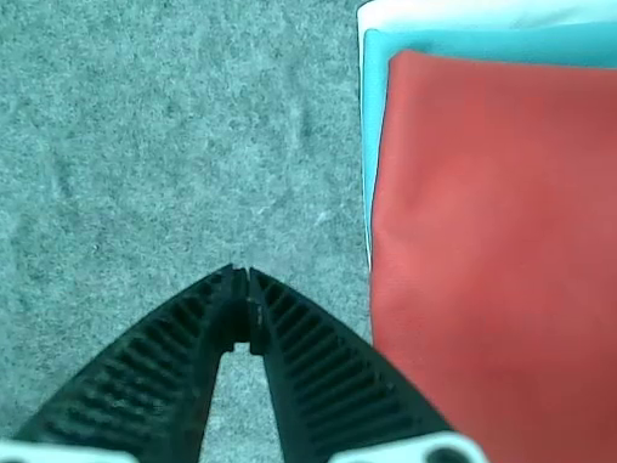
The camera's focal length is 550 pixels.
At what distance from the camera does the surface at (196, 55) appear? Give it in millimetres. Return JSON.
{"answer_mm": 232}
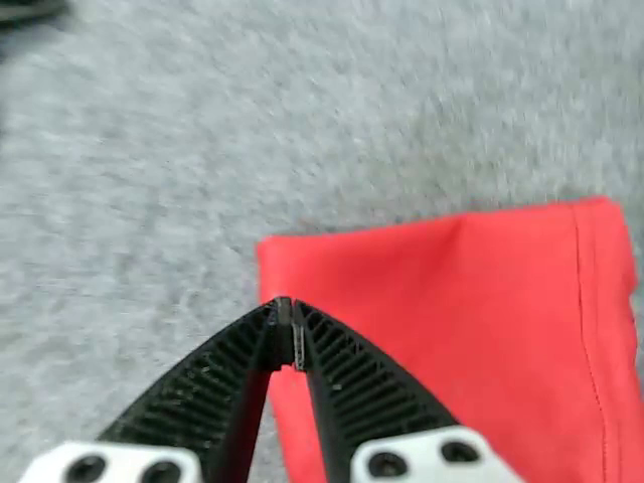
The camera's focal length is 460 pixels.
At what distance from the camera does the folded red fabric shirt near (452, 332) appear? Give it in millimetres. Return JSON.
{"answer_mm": 209}
